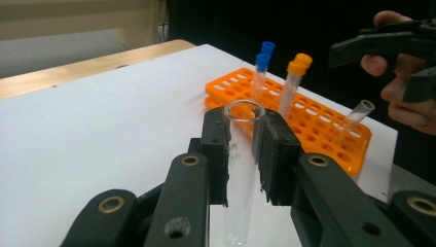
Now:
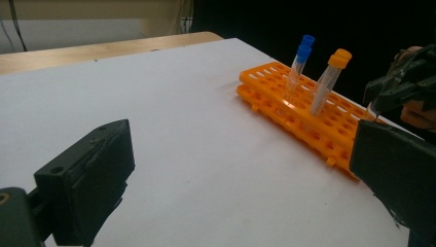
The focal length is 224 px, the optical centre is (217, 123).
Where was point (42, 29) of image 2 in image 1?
[14, 48]
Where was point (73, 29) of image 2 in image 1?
[47, 45]
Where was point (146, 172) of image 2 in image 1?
hidden
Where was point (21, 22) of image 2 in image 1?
out of view
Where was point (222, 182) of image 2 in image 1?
hidden
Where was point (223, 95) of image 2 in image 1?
[192, 108]
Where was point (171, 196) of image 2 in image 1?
hidden
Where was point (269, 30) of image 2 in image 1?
[246, 29]
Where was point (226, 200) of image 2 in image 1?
hidden
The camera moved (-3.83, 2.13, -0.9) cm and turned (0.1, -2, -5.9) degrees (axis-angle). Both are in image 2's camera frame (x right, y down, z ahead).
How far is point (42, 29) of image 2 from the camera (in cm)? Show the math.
In image 1: (14, 48)
Lens distortion: small
Without the rotation = (14, 48) rotated by (-0.1, 2, 5.9) degrees = (36, 31)
Shift in x = 36 - 42 = -6 px, too small to triangulate
Estimated depth: about 179.3 cm
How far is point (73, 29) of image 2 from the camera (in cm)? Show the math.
In image 1: (47, 45)
Lens distortion: small
Without the rotation = (47, 45) rotated by (-0.1, 2, 5.9) degrees = (68, 31)
Shift in x = 68 - 73 = -5 px, too small to triangulate
Estimated depth: about 191.7 cm
